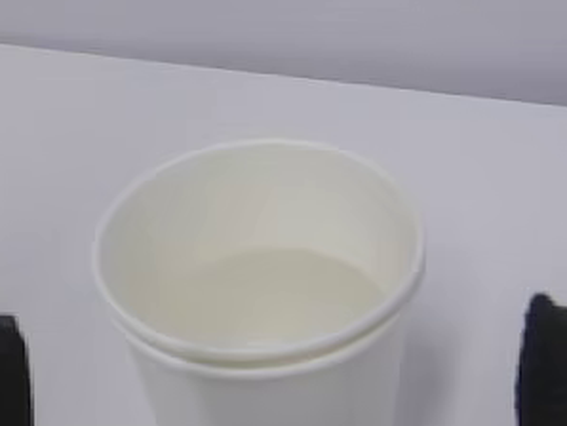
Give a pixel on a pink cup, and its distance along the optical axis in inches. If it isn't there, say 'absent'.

absent

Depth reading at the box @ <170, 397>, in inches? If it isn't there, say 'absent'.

absent

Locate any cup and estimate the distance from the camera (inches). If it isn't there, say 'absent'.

<261, 404>, 7.6 inches

